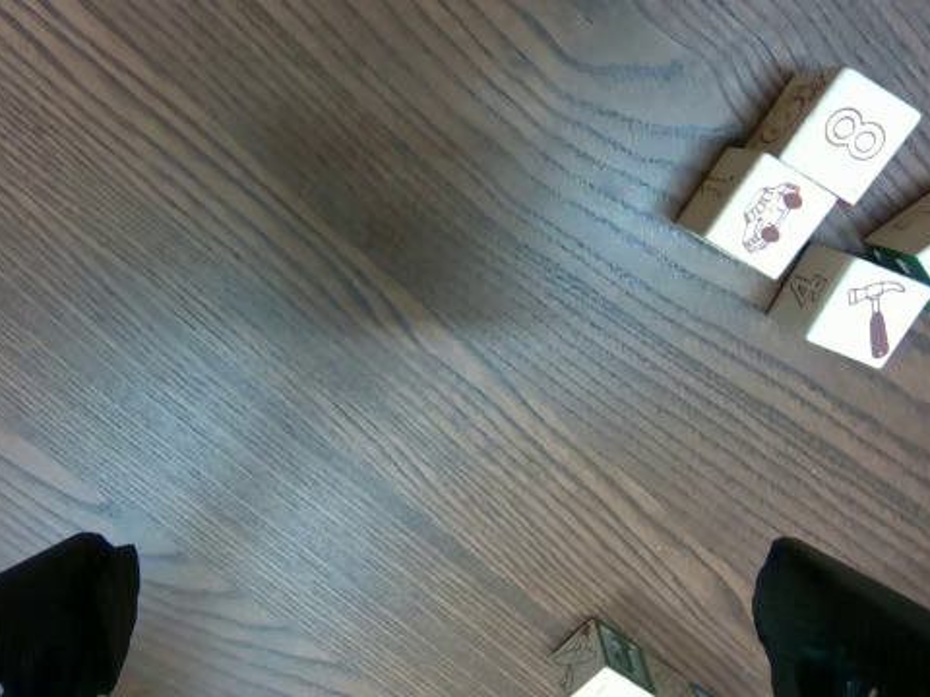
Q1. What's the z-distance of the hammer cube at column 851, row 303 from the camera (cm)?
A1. The depth is 20.7 cm.

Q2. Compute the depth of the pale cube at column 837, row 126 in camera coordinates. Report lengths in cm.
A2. 18.8 cm or so.

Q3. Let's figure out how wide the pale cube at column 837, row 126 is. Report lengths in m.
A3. About 0.039 m.

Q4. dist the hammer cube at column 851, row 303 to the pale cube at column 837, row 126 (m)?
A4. Around 0.058 m.

